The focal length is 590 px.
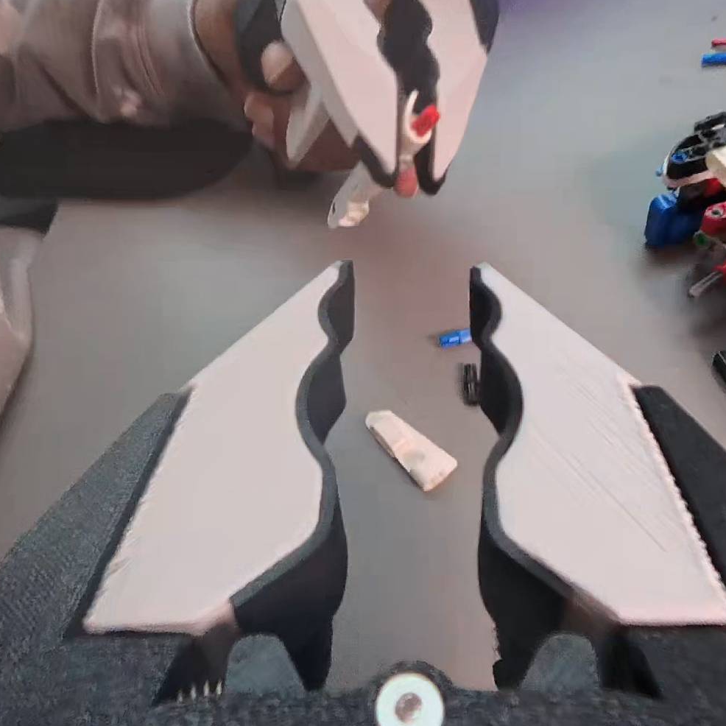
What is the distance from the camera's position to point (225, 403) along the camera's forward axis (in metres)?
0.095

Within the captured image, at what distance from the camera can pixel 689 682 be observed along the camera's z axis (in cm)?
5.7

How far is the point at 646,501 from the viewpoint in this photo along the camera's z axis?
0.243 ft

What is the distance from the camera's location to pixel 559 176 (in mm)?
271

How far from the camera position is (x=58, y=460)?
0.822 feet

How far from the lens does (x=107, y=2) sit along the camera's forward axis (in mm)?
308

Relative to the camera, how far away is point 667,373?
20.4 cm

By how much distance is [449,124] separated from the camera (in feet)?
0.526

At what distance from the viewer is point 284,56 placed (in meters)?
0.189
